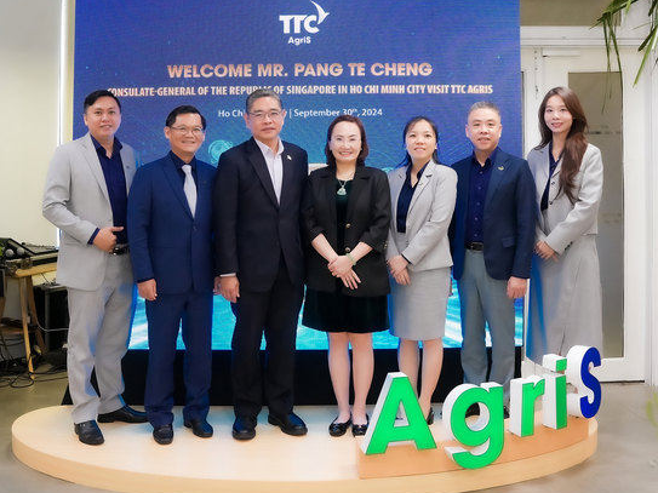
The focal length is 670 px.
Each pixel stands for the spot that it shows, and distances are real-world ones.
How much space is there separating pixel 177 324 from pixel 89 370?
515mm

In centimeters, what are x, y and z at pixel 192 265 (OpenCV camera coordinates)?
(-68, 10, 330)

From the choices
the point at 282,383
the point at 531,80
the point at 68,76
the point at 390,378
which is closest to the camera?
the point at 390,378

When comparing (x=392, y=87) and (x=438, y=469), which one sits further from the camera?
(x=392, y=87)

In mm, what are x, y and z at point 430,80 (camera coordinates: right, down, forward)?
(615, -1006, 4076)

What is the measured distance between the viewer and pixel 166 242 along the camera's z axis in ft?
10.7

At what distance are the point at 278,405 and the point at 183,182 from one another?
125cm

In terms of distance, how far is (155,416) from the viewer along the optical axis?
3344mm

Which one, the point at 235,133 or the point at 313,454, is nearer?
the point at 313,454

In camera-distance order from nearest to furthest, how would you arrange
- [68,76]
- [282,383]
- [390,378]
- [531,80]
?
[390,378] < [282,383] < [531,80] < [68,76]

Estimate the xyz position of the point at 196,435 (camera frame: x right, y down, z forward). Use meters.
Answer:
(-0.67, 0.96, 3.39)

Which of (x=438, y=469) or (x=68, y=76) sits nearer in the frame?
(x=438, y=469)

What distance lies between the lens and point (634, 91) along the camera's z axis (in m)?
4.83

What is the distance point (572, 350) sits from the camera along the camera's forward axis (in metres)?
3.32

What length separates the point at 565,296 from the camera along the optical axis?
3.60 meters

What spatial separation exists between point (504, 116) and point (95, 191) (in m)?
2.40

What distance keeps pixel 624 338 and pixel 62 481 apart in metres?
3.83

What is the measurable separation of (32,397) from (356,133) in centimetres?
290

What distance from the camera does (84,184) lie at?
332cm

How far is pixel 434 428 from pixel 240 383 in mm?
1019

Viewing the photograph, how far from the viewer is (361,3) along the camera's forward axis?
4.05 metres

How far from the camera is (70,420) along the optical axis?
142 inches

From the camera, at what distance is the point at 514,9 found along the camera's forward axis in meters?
4.12
